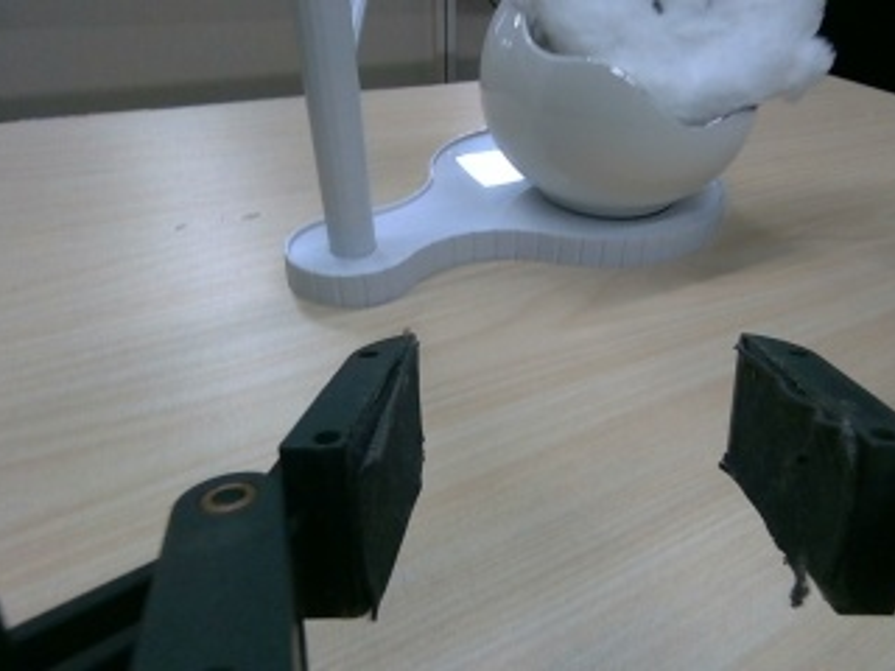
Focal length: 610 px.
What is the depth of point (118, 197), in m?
0.313
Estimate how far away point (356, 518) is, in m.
0.069
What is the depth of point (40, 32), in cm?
116.1
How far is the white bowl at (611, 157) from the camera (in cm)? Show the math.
Physical span: about 11.3 cm
Opposite edges: (481, 82), (709, 180)
Span in the image = sqrt((709 - 481)^2 + (180 - 82)^2) = 248 px
Depth = focal length * physical span / span in the image = 610 * 11.3 / 248 = 27.8 cm
